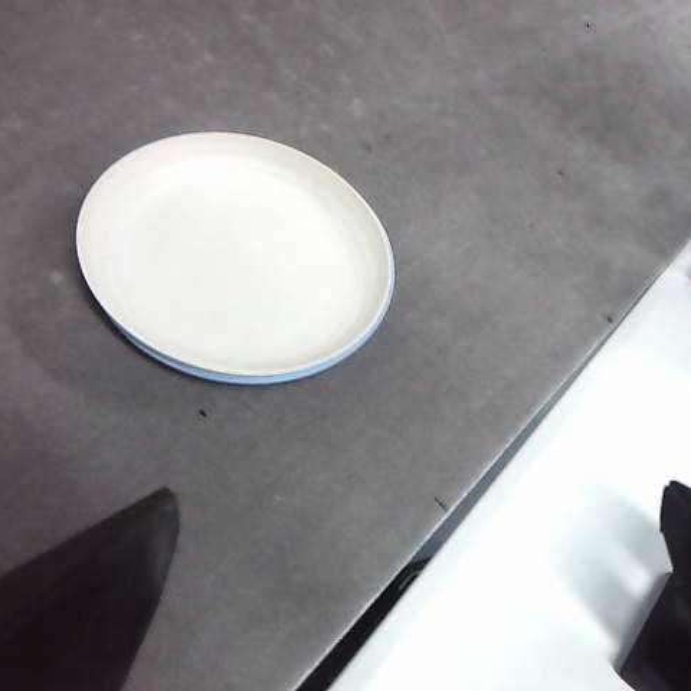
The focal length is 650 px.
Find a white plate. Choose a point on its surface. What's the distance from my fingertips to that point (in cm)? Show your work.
Where the fingertips would meet: at (427, 503), depth ≈ 12.3 cm
White plate: at (241, 262), depth ≈ 46.1 cm
Ahead = object depth − fingertip depth = 46.1 − 12.3 = 33.8 cm
Right of the fingertips ≈ -12.9 cm
Down from the fingertips ≈ -8.9 cm
Distance = √(ahead² + right² + down²) = √(33.8² + (-12.9)² + (-8.9)²) = 37.3 cm
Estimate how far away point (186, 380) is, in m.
0.41
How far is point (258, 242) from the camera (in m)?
0.47
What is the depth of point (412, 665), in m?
0.36
